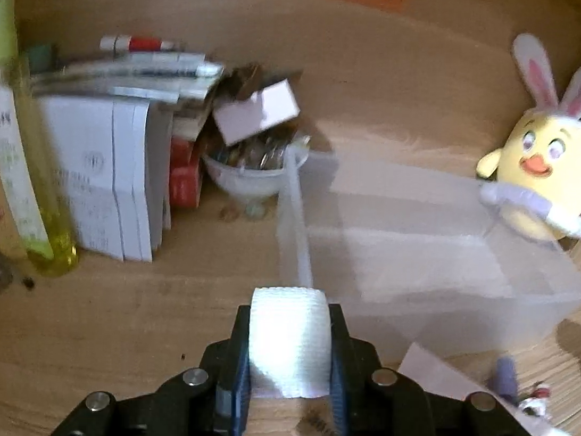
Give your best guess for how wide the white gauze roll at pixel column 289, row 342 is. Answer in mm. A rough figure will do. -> 25 millimetres.
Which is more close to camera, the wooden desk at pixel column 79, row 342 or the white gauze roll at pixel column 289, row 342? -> The white gauze roll.
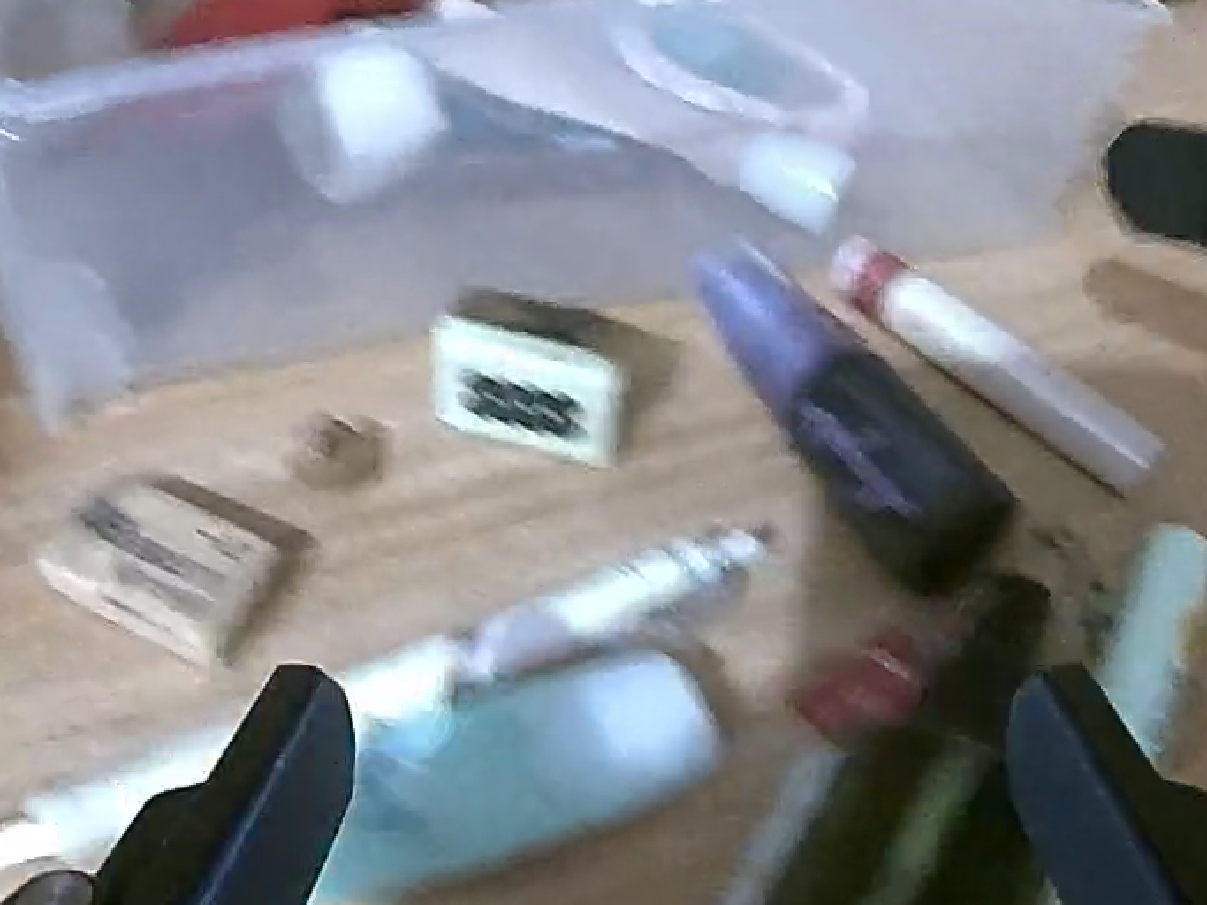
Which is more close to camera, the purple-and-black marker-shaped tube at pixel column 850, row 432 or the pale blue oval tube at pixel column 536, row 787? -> The pale blue oval tube.
